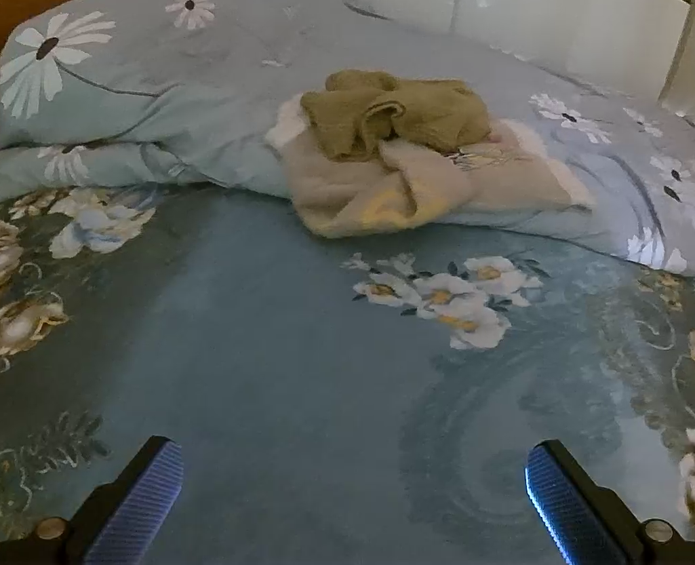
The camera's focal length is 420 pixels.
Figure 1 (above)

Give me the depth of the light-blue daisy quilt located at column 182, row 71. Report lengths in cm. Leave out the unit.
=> 58.9
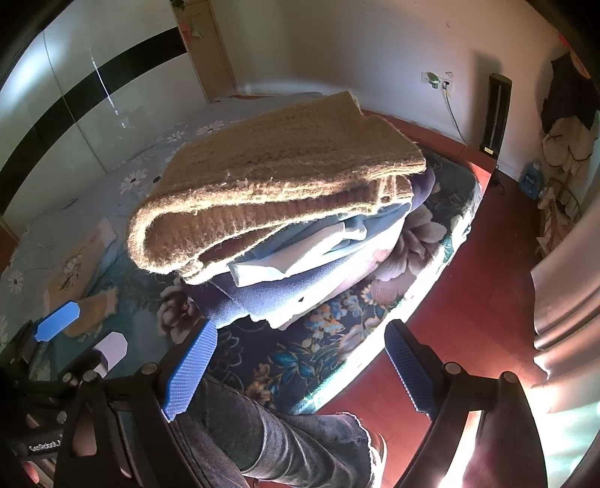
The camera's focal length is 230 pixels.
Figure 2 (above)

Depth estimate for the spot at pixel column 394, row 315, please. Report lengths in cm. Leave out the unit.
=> 34.3
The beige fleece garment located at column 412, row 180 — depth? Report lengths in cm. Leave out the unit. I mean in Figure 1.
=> 44.6
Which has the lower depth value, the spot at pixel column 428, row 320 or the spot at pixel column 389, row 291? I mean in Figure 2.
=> spot at pixel column 389, row 291
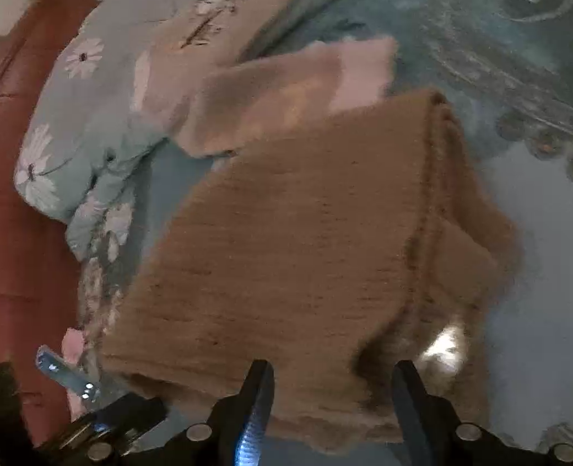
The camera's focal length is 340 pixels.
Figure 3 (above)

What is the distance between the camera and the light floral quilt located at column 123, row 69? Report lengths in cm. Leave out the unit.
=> 70.5
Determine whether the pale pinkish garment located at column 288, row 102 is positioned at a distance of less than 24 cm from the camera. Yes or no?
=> no
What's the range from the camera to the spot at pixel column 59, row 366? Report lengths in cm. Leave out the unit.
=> 55.3
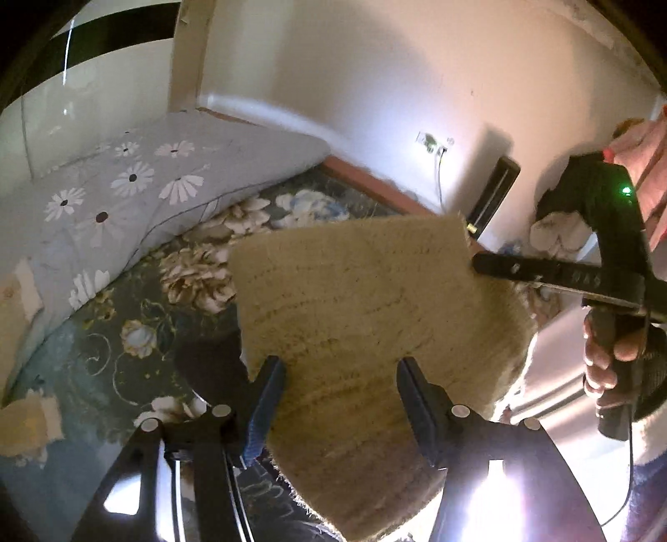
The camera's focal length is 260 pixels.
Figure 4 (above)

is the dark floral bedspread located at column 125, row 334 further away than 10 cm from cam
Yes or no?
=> yes
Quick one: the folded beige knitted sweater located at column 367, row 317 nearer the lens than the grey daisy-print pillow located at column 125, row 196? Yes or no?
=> yes
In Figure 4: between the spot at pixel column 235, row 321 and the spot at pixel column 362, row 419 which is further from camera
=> spot at pixel column 235, row 321
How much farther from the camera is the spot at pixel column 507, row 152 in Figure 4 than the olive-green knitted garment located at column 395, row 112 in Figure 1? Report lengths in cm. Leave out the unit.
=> 33.3
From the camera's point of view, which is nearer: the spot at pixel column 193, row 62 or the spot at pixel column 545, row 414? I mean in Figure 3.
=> spot at pixel column 545, row 414
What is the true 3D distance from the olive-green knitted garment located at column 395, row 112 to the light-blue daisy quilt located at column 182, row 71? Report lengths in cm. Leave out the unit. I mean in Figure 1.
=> 37.2
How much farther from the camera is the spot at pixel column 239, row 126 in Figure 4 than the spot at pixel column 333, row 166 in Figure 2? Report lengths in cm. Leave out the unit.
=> 58.8
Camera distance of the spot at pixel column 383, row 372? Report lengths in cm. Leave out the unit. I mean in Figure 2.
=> 67.2
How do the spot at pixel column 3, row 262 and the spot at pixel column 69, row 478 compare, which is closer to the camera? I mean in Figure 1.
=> spot at pixel column 69, row 478
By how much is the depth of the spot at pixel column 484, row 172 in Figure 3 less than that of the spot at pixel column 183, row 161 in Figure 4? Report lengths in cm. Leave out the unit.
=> 39.3
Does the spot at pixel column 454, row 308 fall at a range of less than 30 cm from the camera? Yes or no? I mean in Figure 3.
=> yes
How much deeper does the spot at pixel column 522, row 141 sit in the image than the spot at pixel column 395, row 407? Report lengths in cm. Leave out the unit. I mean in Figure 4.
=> 63.1
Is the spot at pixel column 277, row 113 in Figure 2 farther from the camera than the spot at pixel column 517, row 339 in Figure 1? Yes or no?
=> no
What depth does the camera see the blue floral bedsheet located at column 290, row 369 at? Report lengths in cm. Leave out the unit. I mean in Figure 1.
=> 35.5
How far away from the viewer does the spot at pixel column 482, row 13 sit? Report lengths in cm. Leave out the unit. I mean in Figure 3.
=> 18.2
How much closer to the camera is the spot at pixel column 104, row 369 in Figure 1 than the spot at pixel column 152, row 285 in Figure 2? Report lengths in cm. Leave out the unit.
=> 12.4
